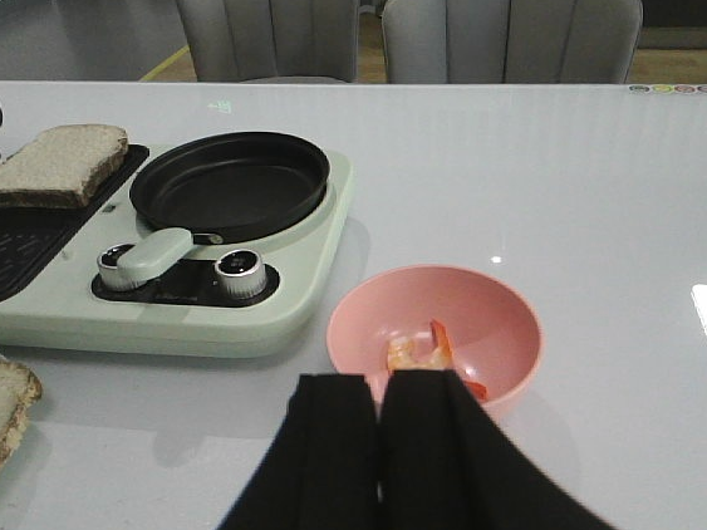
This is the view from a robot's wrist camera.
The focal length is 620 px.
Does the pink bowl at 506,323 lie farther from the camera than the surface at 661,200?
nope
